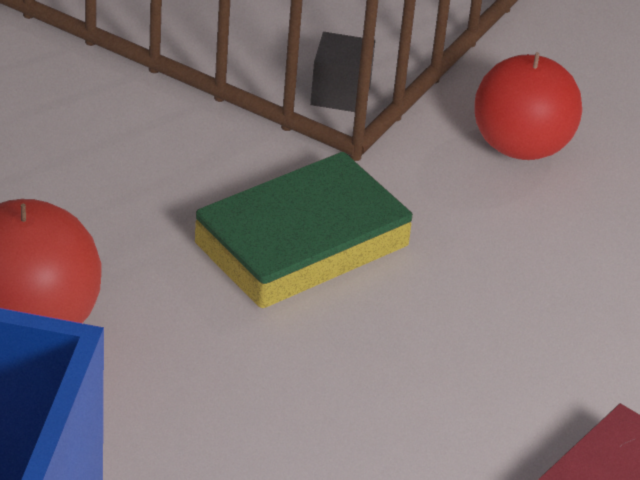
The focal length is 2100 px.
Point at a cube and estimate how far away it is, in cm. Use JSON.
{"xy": [337, 71], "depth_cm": 129.6}
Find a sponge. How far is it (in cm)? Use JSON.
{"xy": [302, 229], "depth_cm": 118.6}
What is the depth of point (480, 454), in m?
1.098
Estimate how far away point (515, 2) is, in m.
1.408
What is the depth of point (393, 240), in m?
1.206
